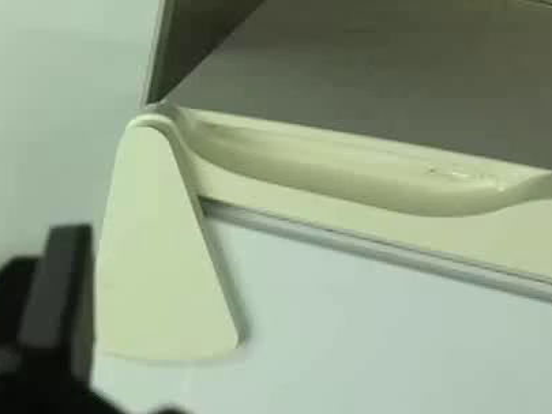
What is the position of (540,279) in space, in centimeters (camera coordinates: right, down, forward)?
(11.2, 3.1, 44.3)

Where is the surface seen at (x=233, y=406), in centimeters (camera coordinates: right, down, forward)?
(-2.1, 9.4, 47.6)

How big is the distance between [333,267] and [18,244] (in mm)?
260

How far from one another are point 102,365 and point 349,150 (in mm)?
157

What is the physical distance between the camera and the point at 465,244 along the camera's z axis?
43.7 centimetres

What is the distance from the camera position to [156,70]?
591 mm

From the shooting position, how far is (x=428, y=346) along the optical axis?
453mm

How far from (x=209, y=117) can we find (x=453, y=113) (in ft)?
0.490

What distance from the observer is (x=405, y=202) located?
0.445 meters

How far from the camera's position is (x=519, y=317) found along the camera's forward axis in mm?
442

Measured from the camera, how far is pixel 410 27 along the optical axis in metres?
0.864

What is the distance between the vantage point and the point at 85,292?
0.139 meters

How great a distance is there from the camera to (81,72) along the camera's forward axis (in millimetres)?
585

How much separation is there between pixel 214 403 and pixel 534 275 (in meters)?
0.157

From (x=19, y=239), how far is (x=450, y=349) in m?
0.298

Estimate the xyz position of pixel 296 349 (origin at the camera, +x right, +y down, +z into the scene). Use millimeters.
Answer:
(9, 65, 462)

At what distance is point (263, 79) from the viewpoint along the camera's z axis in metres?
0.551

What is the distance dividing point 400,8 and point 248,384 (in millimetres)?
601
